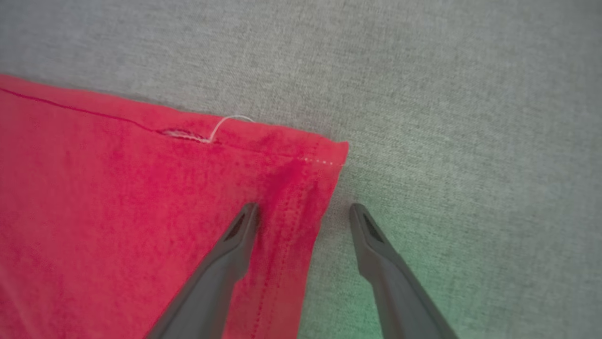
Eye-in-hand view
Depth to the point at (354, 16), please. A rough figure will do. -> 12 cm
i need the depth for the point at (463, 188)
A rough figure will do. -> 10 cm
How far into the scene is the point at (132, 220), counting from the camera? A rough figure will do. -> 10 cm
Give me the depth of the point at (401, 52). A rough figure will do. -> 11 cm
